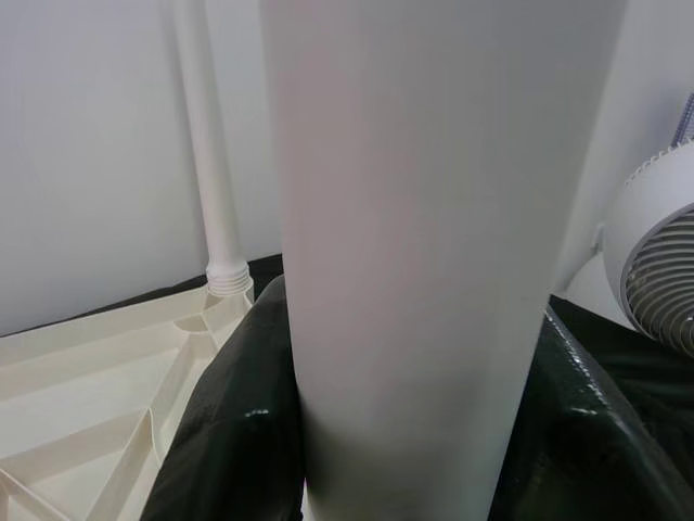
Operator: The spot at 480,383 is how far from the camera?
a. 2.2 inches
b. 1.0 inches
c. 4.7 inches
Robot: a. 2.2 inches
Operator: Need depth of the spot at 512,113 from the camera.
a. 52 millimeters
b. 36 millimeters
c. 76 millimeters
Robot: a. 52 millimeters
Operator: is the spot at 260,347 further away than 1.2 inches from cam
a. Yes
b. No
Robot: a. Yes
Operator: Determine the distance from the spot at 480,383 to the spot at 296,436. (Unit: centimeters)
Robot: 2.6 centimeters.
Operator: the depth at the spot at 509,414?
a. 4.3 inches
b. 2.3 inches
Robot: b. 2.3 inches
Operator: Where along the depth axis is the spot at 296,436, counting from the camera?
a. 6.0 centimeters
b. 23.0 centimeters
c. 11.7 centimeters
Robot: a. 6.0 centimeters
